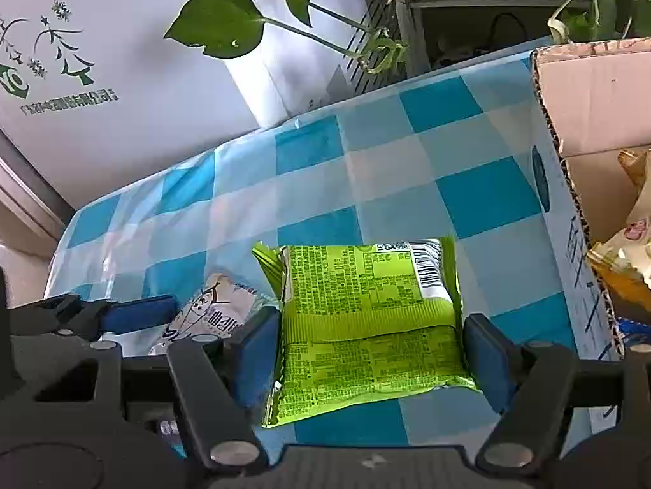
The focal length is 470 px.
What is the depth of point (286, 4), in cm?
41.4
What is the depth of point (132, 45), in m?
0.351
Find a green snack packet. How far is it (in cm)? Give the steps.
Pixel: (368, 320)
Edge pixels: (362, 245), (369, 403)
Span in pixels = √((369 − 362)² + (403 − 245)²) = 158 px
Real span ≈ 4.7 cm
Depth = focal length × real span / span in pixels = 470 × 4.7 / 158 = 14.0 cm
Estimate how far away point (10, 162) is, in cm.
62.7
